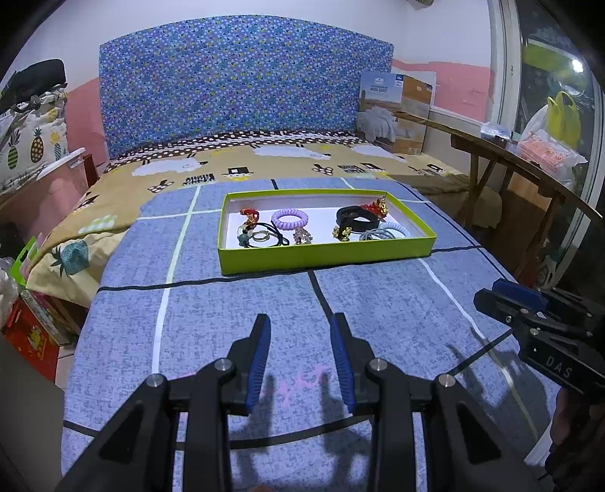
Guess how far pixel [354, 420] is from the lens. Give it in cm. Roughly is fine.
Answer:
13 cm.
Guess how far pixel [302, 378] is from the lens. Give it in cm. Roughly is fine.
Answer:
16 cm.
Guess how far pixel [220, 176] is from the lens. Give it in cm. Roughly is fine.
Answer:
69 cm.
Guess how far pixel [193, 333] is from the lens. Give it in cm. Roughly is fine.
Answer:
18 cm.
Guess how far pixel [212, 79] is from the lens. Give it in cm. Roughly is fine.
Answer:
97 cm.
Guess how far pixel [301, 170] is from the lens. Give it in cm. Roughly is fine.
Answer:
76 cm.
